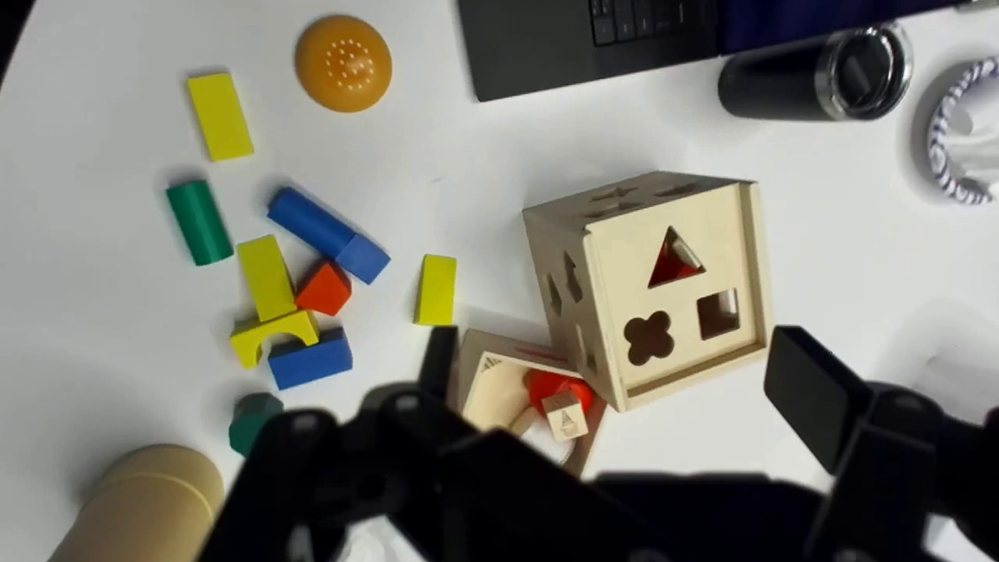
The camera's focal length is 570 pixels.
Question: If this image were projected onto a see-through screen, is the orange dome on the left or right for viewers behind the screen?
Answer: right

Question: If this photo were mirrored by mistake, on which side of the orange block at column 325, row 289 would the red marking appear, right or left?
Answer: left

Question: If this image were projected onto a thin screen and watched from behind the screen, would the orange dome appear to the right or left of the red marking?
Answer: right

Question: Which side of the small wooden box at column 684, row 300 would you tap to send it toward the middle of the picture, right or left?
Answer: right

Question: From the camera's view, is it untrue that the little wooden cube at column 566, row 417 is not to the left of the orange block at column 325, row 289?
Answer: no

